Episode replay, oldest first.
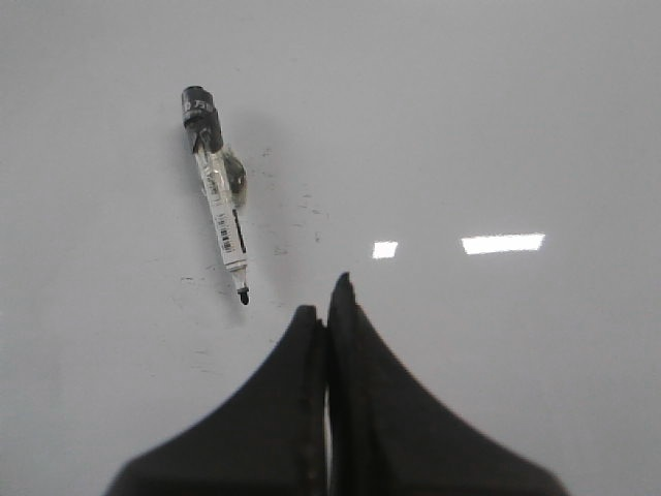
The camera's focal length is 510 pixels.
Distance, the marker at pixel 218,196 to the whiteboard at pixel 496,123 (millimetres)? 188
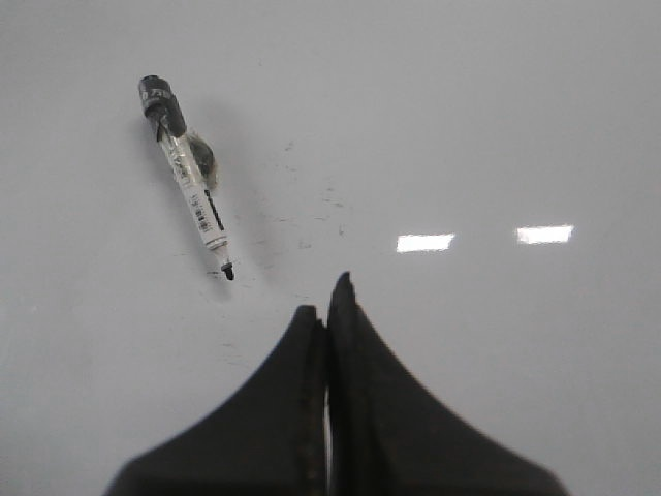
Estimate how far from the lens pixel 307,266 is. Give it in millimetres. 330
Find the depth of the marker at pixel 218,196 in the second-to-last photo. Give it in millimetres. 312
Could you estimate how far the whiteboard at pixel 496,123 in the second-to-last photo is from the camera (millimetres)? 339
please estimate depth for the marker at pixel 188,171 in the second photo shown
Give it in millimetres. 318
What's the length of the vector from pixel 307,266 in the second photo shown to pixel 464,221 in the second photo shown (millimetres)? 105
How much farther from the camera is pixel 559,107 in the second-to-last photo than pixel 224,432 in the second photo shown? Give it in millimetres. 274
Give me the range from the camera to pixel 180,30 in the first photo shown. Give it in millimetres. 352
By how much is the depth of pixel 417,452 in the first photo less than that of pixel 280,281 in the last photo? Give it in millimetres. 268
